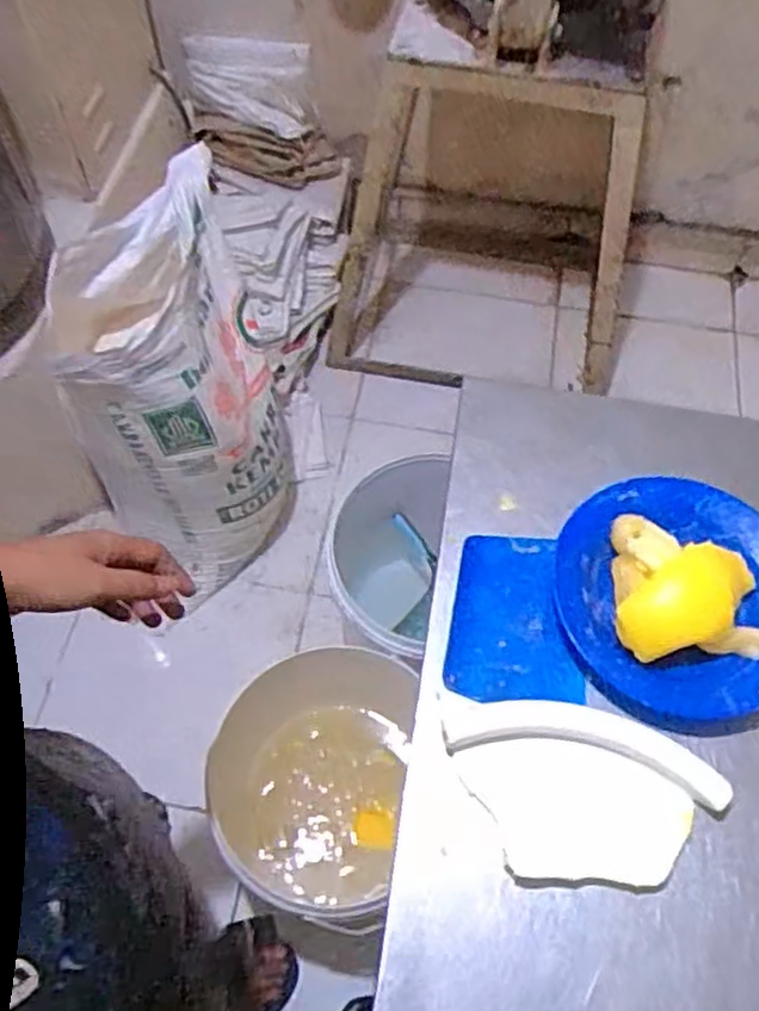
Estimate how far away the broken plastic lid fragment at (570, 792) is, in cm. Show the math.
Opposite edges: (454, 772), (734, 794)
Physical span ≈ 16.3 cm
Apparent span = √((734 − 454)² + (794 − 772)²) = 281 px
Focal length ≈ 790 px
Depth = focal length × physical span ÷ apparent span = 790 × 16.3 ÷ 281 = 45.8 cm
